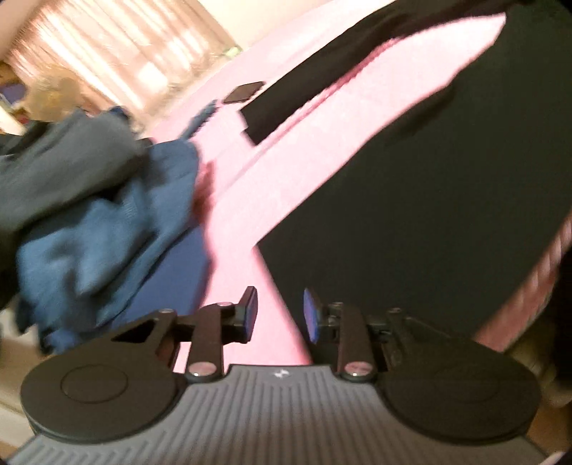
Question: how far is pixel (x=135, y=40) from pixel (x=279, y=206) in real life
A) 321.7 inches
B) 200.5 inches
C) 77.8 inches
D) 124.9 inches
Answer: C) 77.8 inches

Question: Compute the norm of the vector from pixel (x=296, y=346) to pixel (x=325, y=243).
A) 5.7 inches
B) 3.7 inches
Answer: B) 3.7 inches

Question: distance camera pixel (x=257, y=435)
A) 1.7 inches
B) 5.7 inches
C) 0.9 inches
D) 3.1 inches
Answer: A) 1.7 inches

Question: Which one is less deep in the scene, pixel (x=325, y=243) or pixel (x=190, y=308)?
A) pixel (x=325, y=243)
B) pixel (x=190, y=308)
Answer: A) pixel (x=325, y=243)

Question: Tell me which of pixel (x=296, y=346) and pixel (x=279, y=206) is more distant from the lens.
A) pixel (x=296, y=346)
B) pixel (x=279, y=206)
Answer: B) pixel (x=279, y=206)

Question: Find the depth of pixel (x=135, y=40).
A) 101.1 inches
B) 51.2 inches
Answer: B) 51.2 inches

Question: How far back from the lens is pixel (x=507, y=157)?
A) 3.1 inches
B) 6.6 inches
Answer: B) 6.6 inches

